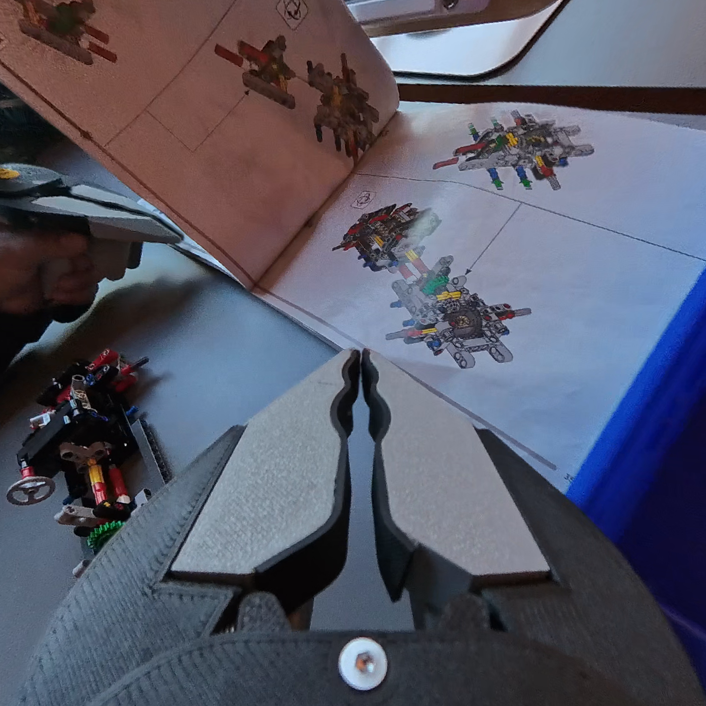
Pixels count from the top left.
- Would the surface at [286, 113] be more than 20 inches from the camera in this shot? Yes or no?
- No
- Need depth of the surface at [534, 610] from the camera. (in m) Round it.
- 0.06 meters
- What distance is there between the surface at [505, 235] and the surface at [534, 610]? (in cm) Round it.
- 22 centimeters
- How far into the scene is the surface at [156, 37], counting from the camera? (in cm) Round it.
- 25 centimeters
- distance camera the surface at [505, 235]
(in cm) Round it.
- 23 centimeters
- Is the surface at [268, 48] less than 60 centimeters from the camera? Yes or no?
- Yes
